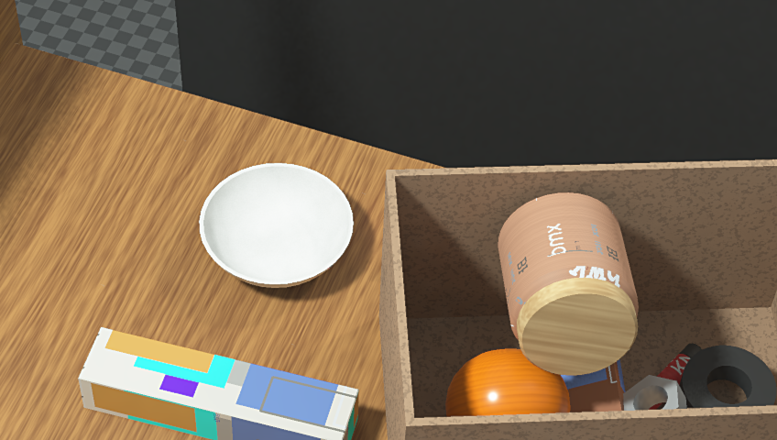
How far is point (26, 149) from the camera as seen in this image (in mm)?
1421

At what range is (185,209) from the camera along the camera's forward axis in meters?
1.389

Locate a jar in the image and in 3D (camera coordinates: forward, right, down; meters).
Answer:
[568, 283], at (1.142, 0.115, 0.041)

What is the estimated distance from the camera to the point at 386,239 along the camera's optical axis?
3.999 ft

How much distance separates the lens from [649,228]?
4.131 ft

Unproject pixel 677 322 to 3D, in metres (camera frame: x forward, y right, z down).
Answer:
(1.334, 0.215, 0.076)

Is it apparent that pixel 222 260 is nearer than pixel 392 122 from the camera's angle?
Yes

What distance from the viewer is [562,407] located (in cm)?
118.2

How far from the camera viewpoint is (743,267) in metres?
1.303

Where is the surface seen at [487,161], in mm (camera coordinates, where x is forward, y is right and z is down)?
(1931, 107, -63)

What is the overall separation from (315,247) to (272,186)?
0.060 meters

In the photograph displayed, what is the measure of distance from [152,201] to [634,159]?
2.077 ft

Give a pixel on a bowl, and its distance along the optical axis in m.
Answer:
(276,225), 1.377 m

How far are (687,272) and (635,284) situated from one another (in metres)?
0.039

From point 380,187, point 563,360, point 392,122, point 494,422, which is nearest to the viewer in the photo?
point 494,422

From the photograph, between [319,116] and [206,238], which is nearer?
[206,238]

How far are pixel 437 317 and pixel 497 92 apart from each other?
0.557m

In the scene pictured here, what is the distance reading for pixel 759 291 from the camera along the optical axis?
132.8 cm

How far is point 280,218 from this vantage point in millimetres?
1381
